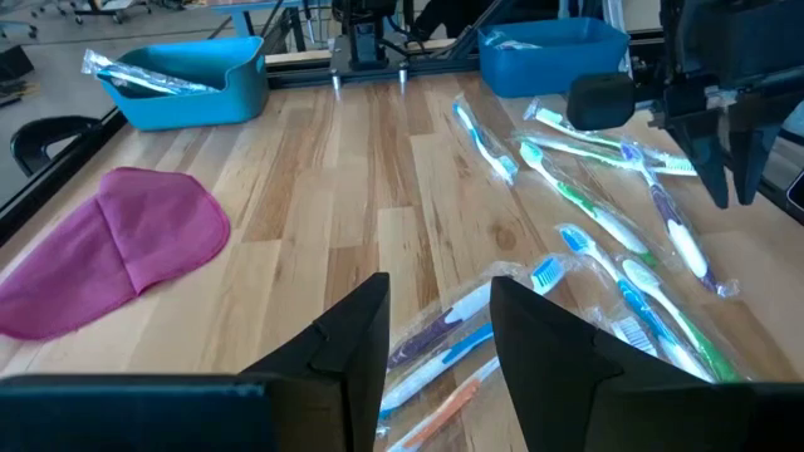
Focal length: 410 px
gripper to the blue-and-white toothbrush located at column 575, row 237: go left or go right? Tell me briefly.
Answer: My answer: right.
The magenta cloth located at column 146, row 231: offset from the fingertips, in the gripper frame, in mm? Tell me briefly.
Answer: It's 254 mm left, 76 mm down and 258 mm forward.
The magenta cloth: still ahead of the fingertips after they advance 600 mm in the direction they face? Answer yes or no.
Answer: no
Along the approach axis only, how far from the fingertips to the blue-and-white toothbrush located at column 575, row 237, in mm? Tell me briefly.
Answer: Roughly 212 mm ahead of the tips.
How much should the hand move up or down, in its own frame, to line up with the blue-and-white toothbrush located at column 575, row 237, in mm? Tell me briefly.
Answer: Move the gripper 64 mm down.
